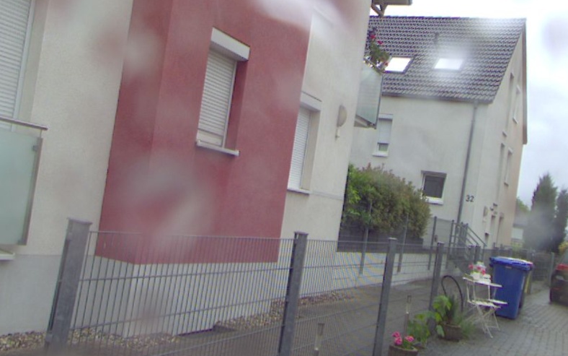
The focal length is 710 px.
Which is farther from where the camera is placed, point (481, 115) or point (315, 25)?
point (481, 115)

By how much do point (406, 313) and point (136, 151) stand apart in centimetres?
362

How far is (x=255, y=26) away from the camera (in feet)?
28.5

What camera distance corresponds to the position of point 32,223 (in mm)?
6384

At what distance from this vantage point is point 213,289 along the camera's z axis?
8526 mm

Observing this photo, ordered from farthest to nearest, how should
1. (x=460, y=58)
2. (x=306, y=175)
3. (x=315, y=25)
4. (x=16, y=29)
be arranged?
(x=460, y=58) > (x=306, y=175) > (x=315, y=25) > (x=16, y=29)

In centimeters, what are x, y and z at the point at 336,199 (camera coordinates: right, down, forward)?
(97, 38, 1317)

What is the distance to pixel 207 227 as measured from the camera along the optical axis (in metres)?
8.21

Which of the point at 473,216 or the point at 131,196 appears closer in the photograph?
the point at 131,196

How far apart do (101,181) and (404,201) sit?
11.4 metres

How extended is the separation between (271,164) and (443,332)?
9.86ft

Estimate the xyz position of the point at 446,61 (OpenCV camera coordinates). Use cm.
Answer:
(639, -443, 2818)

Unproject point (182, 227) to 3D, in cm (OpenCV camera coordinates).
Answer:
(-111, 52, 774)

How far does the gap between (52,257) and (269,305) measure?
383cm

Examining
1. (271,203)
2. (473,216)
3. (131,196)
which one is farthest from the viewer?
(473,216)

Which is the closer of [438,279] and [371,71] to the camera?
[438,279]

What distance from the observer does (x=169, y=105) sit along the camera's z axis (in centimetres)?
728

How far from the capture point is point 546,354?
32.6 ft

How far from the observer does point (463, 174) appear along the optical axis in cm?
2525

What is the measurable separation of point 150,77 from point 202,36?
83cm

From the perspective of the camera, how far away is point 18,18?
6.26 metres

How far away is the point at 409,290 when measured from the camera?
8.37 meters

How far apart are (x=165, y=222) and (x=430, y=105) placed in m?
19.9
